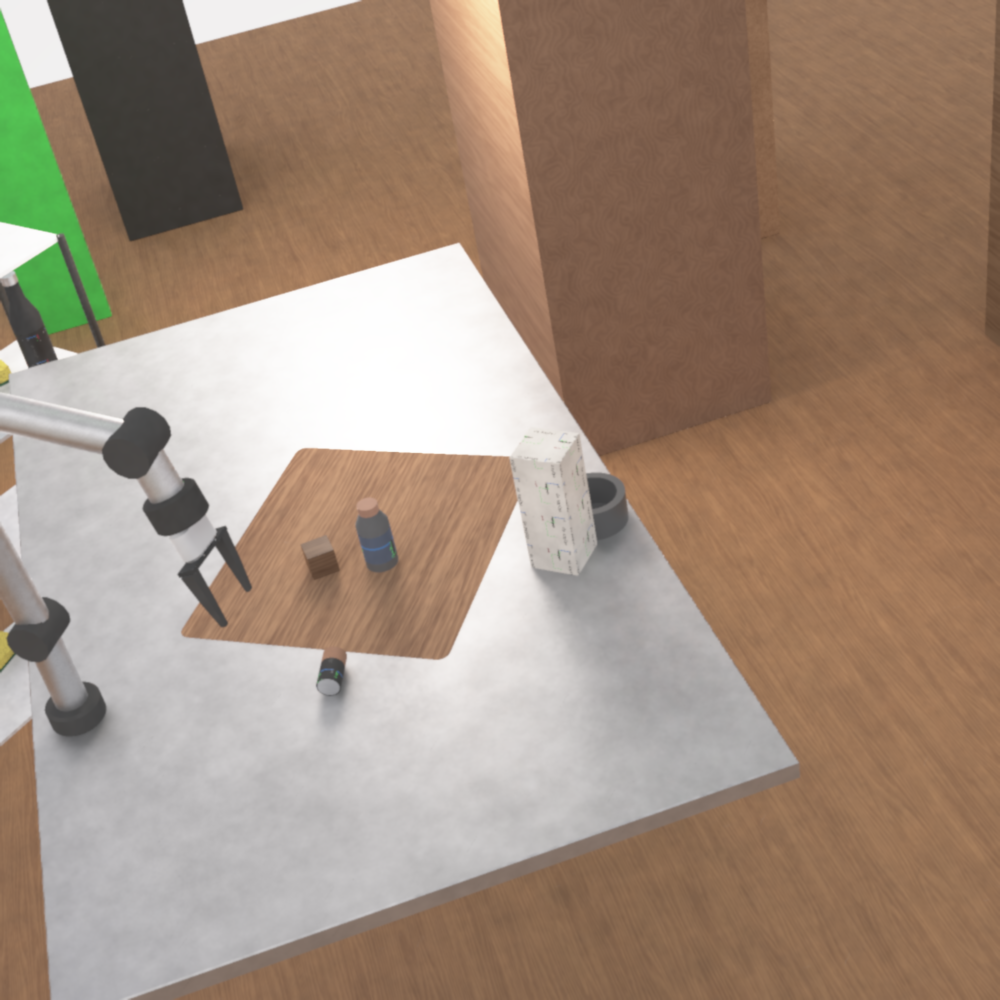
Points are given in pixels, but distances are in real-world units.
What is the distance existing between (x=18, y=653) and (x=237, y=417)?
2.467 ft

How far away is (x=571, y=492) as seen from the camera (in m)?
2.06

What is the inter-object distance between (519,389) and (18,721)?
1.31 meters

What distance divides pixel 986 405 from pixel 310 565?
1.84 metres

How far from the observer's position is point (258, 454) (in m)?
2.50

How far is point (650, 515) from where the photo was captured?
3.28 meters

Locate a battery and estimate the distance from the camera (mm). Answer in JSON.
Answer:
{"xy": [331, 671], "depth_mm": 2003}

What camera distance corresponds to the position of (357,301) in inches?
112.54

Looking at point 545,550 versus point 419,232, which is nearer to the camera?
point 545,550

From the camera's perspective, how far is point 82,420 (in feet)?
5.68

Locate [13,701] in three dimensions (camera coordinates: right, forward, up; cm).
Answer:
(-100.1, 312.4, -41.5)

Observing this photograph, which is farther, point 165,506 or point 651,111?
point 651,111

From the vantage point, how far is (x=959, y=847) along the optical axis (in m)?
2.47

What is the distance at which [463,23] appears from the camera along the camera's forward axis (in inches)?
124.86

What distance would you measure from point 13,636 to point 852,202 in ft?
9.79

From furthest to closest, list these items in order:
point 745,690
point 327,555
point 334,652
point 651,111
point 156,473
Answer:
point 651,111
point 327,555
point 334,652
point 745,690
point 156,473

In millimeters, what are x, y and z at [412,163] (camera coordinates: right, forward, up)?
(-284, 4926, 1092)

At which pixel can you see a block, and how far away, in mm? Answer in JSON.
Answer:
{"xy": [320, 557], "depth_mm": 2195}

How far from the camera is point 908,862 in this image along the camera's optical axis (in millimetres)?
2460
